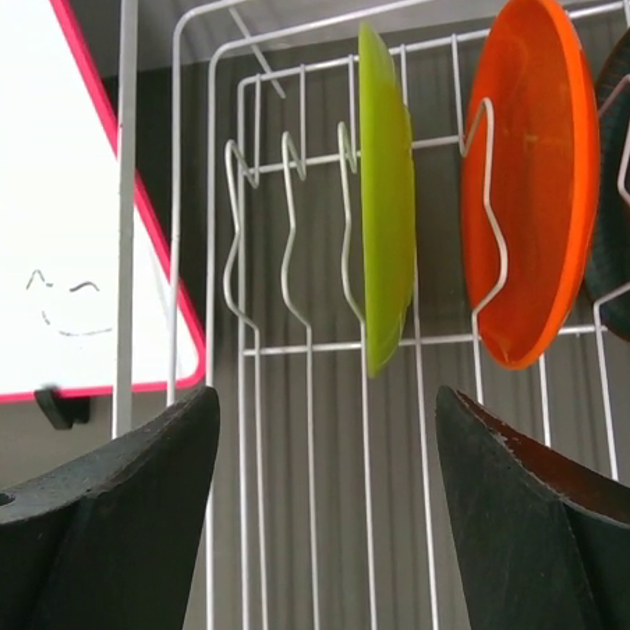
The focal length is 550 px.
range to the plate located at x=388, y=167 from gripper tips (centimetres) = 9
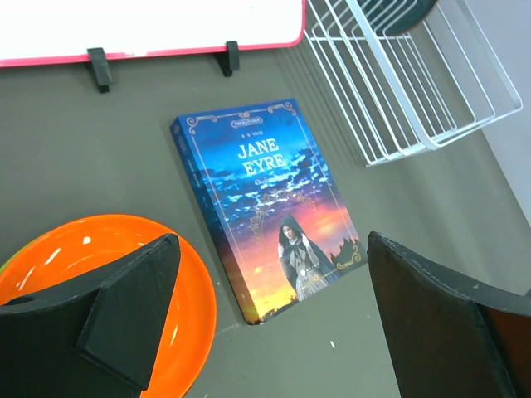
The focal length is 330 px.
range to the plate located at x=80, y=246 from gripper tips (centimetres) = 17
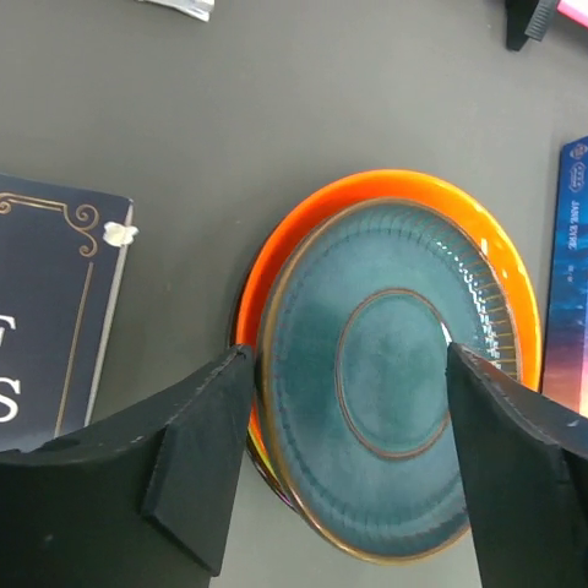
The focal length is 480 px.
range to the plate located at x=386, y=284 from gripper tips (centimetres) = 5
